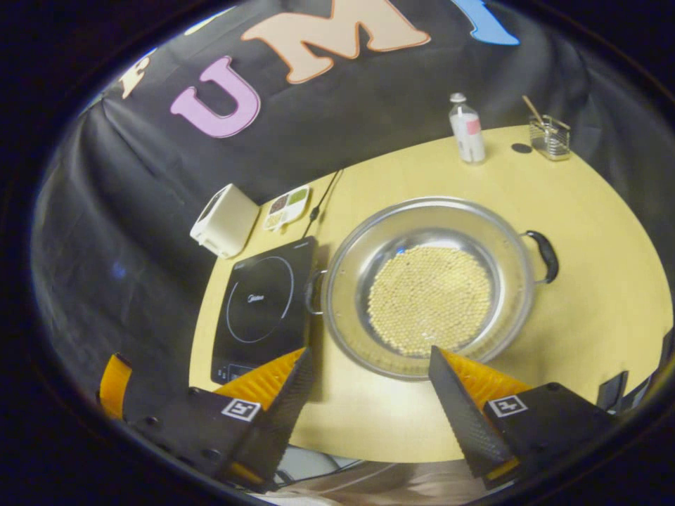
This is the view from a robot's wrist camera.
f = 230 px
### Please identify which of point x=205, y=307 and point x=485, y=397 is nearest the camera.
Point x=485, y=397, I think.

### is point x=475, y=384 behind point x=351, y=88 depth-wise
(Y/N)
N.

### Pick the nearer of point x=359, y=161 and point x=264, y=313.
That's point x=264, y=313.

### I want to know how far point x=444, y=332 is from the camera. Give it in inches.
It's about 10.4in away.

